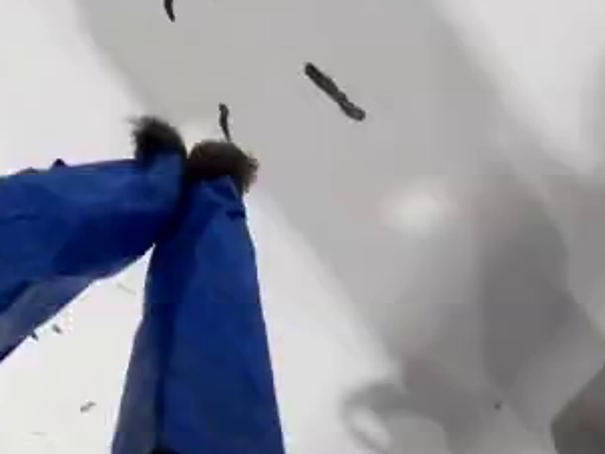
Seen from the camera, pixel (595, 173) lies at a depth of 0.190 m.
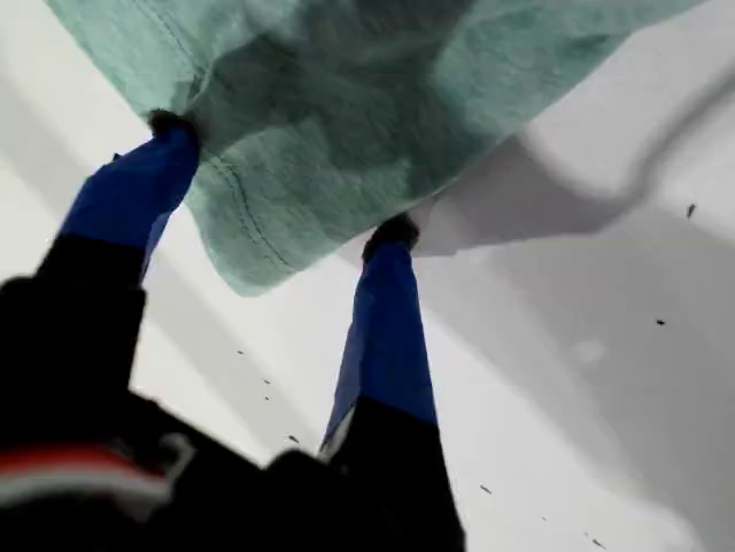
Seen from the camera, pixel (159, 374) lies at a depth of 0.236 m.
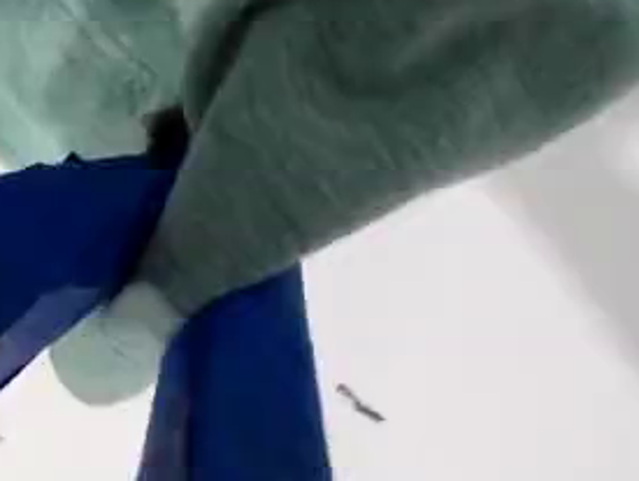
Seen from the camera, pixel (352, 256) lies at a depth of 0.210 m.
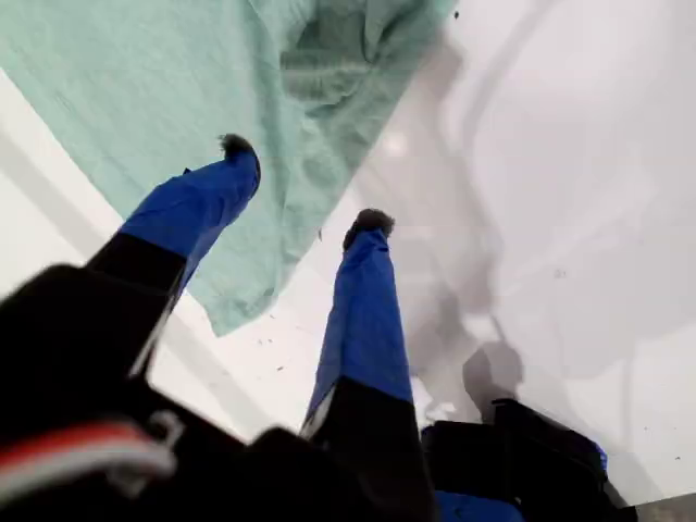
Seen from the camera, pixel (670, 29) lies at a depth of 0.213 m.
